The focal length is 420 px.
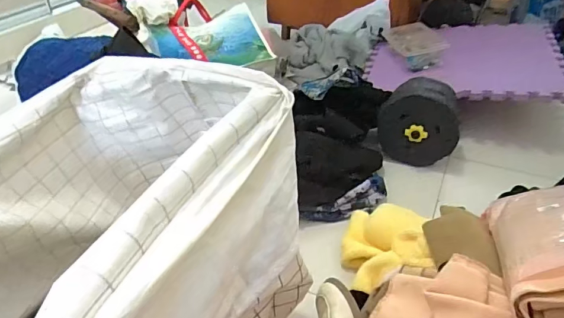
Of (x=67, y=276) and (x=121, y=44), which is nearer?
(x=67, y=276)

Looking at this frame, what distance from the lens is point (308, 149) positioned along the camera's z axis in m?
1.008

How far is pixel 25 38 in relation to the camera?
167.4cm

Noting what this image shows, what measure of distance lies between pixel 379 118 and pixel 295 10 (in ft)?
2.599

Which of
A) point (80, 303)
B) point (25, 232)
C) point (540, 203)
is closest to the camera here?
point (80, 303)

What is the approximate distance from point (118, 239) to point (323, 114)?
0.785 meters

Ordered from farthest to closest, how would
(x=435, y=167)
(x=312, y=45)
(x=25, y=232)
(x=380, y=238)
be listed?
(x=312, y=45), (x=435, y=167), (x=380, y=238), (x=25, y=232)

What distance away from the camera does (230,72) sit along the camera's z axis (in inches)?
23.16

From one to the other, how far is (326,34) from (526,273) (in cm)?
121.8

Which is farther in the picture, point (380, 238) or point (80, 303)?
point (380, 238)

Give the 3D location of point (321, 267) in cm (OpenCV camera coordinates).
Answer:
(8.5, 23.4, 91.2)

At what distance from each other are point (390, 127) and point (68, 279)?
3.206 feet

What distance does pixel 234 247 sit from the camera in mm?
486

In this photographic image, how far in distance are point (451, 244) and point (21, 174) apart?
716 millimetres

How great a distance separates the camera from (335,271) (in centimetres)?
90.4

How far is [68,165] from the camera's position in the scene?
721 mm

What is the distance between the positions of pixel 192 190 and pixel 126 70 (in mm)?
329

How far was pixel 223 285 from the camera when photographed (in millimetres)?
483

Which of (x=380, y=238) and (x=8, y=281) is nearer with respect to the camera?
(x=8, y=281)

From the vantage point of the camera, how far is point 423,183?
3.870 ft

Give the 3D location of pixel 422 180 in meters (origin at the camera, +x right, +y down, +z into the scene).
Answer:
(0.392, 0.060, 1.178)

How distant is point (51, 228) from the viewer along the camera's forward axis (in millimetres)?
644

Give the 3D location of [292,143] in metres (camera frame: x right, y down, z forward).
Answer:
(0.015, -0.022, 0.583)
